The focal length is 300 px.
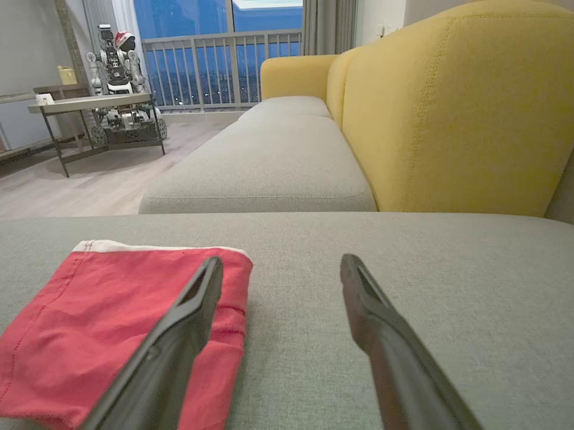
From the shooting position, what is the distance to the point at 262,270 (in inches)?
12.37

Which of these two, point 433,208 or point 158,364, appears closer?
point 158,364

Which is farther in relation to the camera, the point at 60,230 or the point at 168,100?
the point at 168,100

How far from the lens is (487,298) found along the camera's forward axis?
0.896 feet

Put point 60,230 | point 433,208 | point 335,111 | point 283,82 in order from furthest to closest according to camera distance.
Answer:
point 283,82 > point 335,111 > point 433,208 > point 60,230

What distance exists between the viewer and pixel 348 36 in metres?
3.315

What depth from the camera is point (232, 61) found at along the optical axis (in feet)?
12.243

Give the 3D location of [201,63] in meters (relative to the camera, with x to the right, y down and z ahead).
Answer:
(-1.070, -1.889, 3.779)

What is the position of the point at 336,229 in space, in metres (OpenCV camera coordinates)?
(0.067, 0.020, 0.404)

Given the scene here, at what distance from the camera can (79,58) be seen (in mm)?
3001

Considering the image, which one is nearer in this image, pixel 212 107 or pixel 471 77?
pixel 471 77

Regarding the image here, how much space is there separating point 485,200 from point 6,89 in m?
3.450

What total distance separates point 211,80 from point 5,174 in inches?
98.47

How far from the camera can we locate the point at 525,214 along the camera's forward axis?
0.579 m

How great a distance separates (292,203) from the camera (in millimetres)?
643

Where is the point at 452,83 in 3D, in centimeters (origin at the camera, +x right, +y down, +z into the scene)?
(27.1, -21.5, 50.3)

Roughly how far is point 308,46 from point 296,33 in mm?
299

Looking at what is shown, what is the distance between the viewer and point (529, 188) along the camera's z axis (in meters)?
0.558

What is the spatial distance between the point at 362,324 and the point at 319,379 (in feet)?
0.492

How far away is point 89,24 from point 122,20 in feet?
1.428

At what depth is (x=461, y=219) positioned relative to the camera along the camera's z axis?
17.61 inches

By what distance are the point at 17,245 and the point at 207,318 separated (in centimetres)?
48.1

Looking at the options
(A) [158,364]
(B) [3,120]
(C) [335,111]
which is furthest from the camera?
(B) [3,120]
